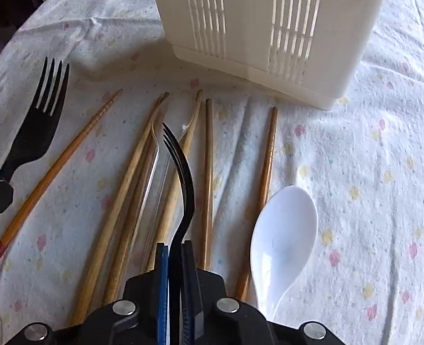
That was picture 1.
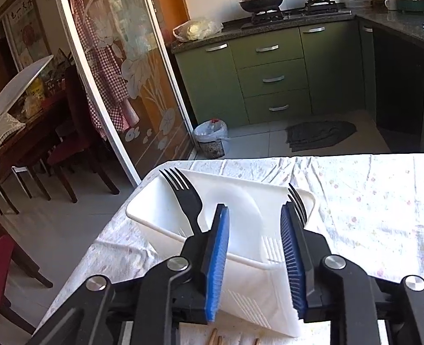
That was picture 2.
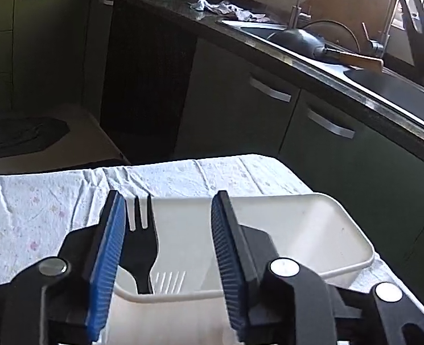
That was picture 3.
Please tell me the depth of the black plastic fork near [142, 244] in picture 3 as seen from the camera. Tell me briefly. 167 millimeters, roughly.
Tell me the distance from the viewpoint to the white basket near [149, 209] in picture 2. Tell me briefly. 229 millimeters or so.
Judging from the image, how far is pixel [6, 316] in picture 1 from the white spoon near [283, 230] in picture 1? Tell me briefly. Roughly 192 millimeters.
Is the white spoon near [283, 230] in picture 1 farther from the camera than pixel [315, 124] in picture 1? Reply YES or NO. NO
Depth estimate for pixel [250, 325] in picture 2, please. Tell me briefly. Looks like 249 millimeters.
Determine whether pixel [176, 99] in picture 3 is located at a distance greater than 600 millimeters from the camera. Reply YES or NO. YES
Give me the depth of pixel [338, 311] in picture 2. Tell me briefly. Estimated at 60 millimeters.
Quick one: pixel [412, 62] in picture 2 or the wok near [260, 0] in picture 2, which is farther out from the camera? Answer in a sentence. The wok near [260, 0] in picture 2 is the more distant one.
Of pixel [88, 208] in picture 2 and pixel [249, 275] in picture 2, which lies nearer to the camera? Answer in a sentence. Pixel [249, 275] in picture 2 is closer.
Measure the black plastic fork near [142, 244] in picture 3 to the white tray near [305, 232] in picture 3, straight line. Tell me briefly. About 108 millimeters apart.
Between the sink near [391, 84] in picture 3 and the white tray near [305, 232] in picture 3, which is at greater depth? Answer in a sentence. The more distant is the sink.
